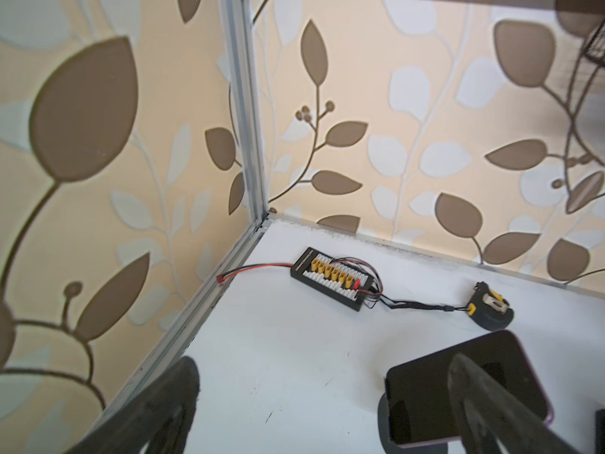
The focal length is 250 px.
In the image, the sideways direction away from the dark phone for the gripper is left.
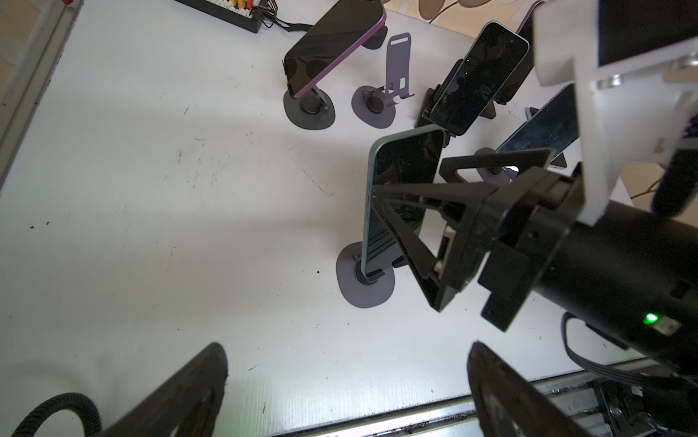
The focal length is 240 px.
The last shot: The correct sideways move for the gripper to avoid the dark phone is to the left.
